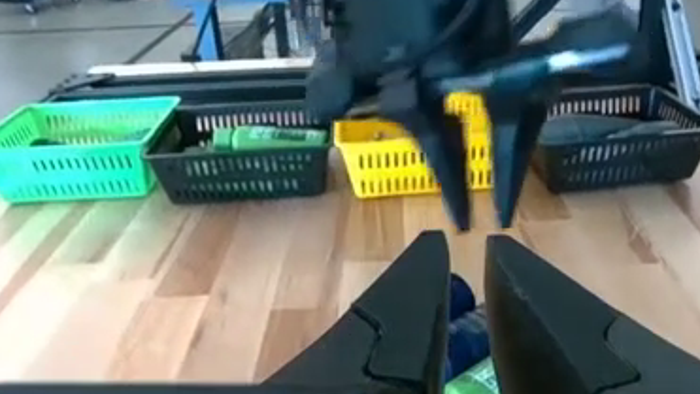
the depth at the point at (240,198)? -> 53.5 centimetres
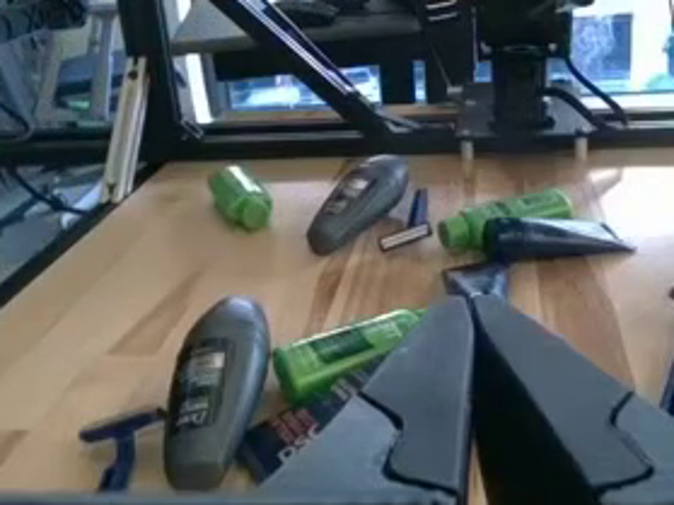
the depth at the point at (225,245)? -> 60.0 centimetres
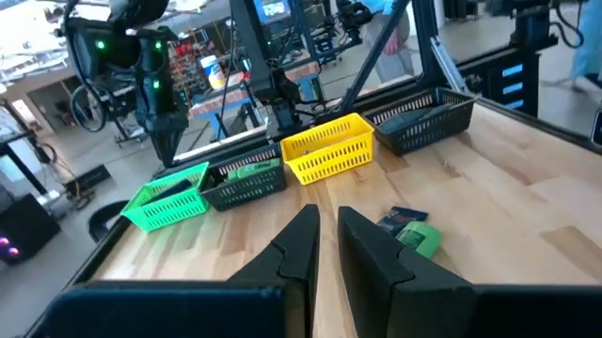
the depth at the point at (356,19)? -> 176.7 centimetres
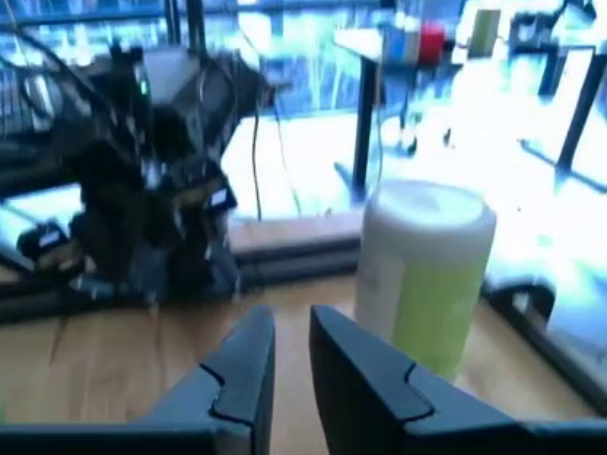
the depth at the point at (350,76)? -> 369.6 centimetres
